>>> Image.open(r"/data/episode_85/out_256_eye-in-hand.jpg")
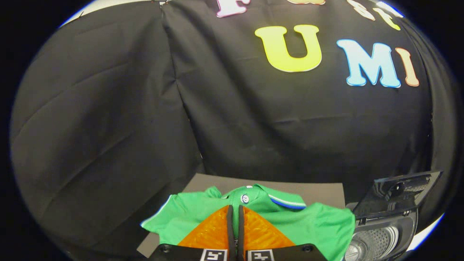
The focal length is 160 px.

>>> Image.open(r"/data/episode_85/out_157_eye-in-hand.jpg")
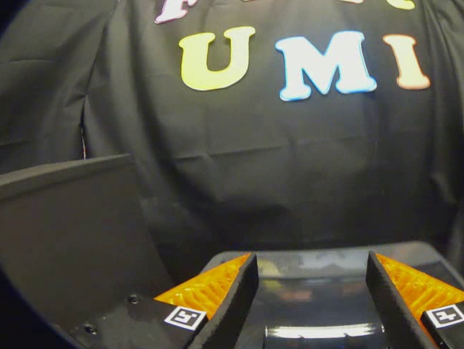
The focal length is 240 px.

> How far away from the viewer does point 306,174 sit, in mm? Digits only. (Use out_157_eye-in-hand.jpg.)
804
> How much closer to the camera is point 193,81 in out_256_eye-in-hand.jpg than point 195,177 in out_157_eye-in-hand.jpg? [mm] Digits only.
169
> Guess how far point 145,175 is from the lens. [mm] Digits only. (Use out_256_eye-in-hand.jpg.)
584
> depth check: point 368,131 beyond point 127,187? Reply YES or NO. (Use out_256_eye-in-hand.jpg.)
YES
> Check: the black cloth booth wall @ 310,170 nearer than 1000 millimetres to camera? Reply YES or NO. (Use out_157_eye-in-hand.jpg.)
YES
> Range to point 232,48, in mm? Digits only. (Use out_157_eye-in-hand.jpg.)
859
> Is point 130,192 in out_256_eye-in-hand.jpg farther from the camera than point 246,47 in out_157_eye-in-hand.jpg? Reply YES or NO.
NO
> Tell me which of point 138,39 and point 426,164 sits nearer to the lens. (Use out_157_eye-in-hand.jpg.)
point 426,164
